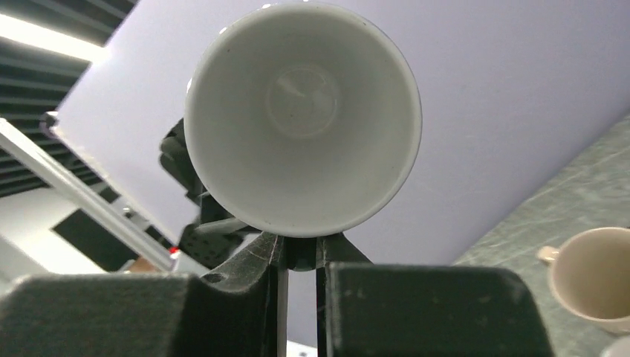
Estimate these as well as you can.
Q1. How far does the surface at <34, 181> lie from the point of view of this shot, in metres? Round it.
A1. It's 3.29 m away.

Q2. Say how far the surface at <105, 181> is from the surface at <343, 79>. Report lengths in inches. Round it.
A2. My estimate is 33 in.

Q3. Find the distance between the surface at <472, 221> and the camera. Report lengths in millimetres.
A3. The camera is 689 mm from the surface at <472, 221>.

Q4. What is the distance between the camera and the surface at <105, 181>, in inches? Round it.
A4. I'd estimate 30 in.

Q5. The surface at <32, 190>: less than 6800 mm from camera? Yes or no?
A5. Yes.

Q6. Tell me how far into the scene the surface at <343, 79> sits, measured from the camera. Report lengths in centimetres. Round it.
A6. I'd say 13 cm.

